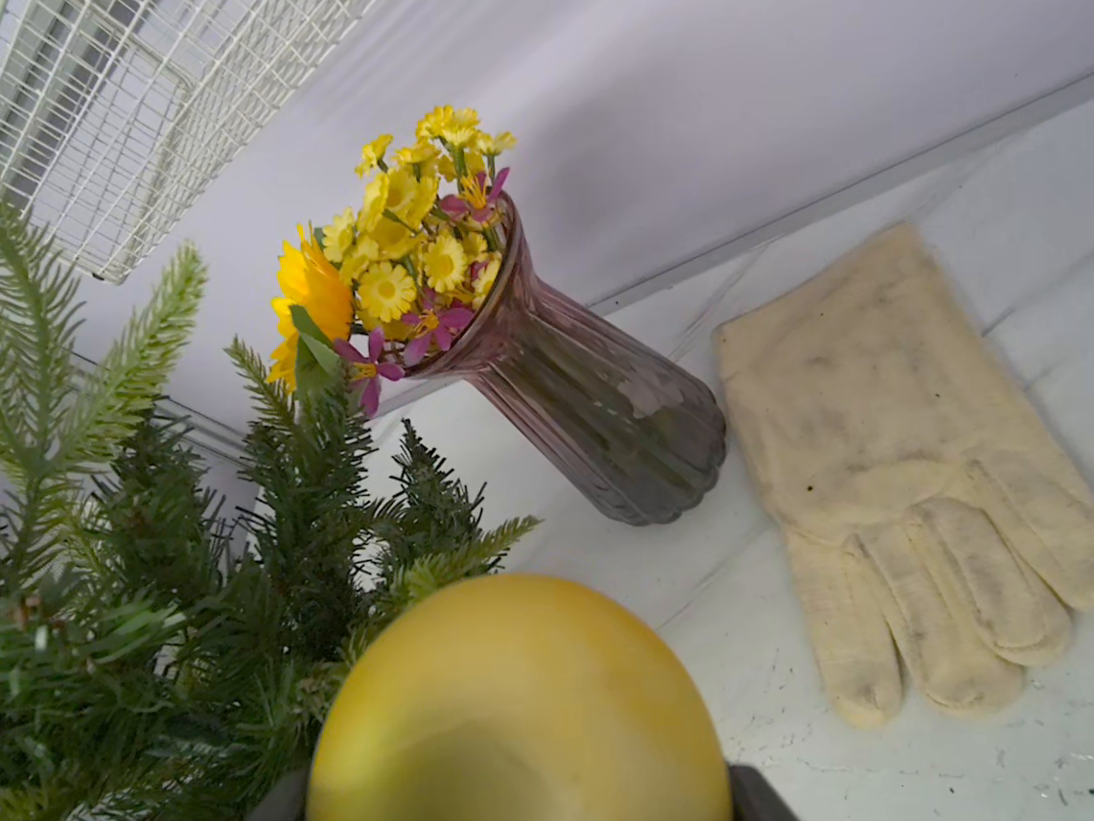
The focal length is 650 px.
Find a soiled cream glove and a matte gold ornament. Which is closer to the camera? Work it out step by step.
Soiled cream glove: pixel (929, 501), depth ≈ 31.9 cm
Matte gold ornament: pixel (520, 816), depth ≈ 7.8 cm
Comparison: 7.8 < 31.9
Answer: matte gold ornament
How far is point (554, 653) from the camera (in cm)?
8.5
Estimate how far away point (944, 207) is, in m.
0.383
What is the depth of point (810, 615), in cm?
33.7
